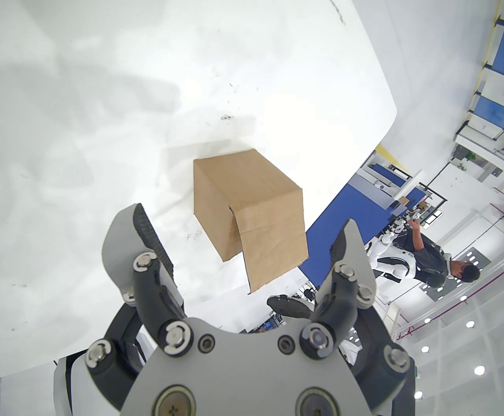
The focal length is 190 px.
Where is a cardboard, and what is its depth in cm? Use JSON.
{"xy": [247, 205], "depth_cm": 15.8}
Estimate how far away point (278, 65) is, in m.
0.17
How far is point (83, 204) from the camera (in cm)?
15.7
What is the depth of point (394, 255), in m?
1.97
